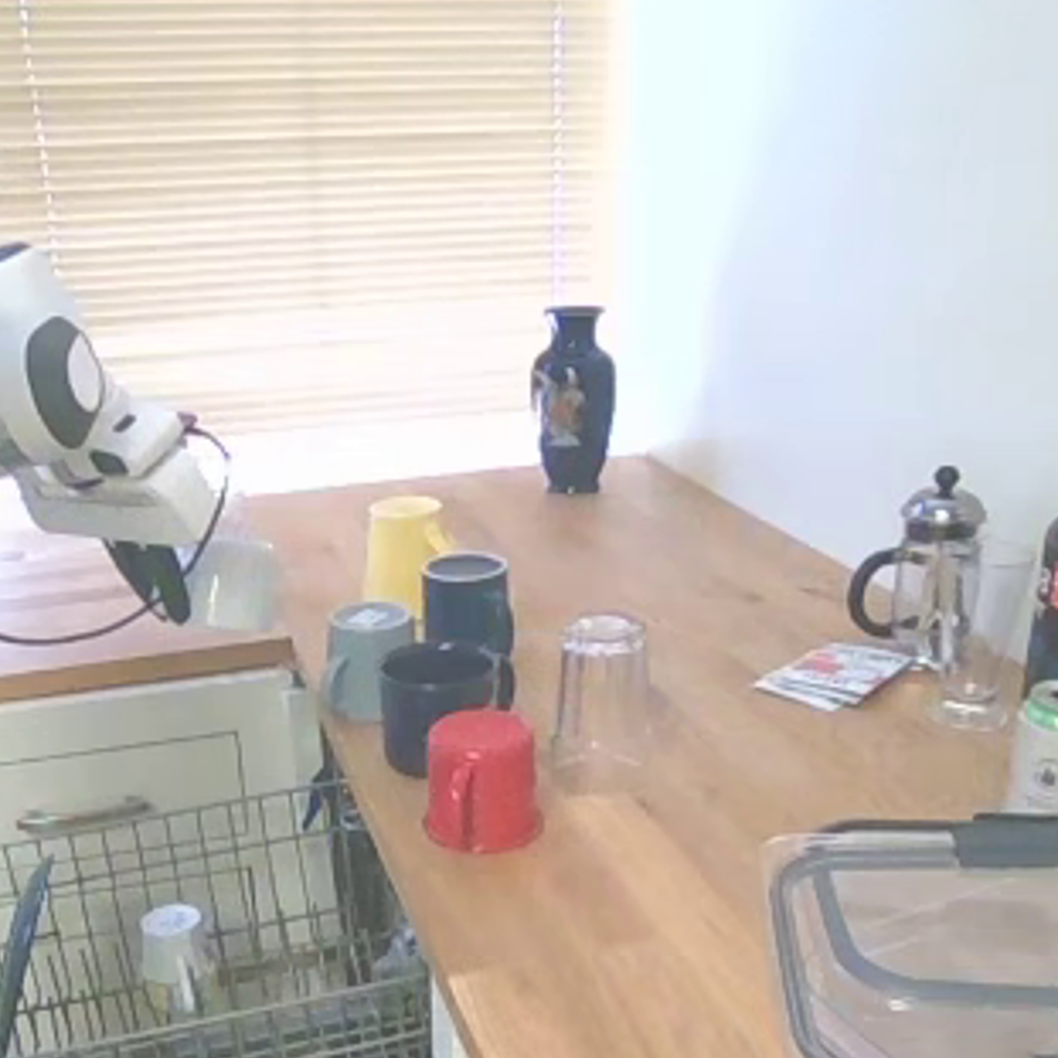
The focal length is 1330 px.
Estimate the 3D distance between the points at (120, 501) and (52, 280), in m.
0.182
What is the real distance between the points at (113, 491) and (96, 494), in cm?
2.4
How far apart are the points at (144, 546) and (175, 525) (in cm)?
6.8
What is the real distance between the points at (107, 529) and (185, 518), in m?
0.104
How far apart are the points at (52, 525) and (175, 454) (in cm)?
17.3
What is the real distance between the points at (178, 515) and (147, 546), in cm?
8.3
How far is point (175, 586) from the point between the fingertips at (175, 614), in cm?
3.8
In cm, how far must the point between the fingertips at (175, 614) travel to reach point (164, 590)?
4.3
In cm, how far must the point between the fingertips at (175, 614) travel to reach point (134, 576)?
5.3
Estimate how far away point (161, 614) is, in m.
1.187
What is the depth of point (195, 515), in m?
1.055
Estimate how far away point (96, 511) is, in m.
1.110
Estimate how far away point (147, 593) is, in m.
1.173
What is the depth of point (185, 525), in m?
1.054
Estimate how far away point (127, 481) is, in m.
1.040
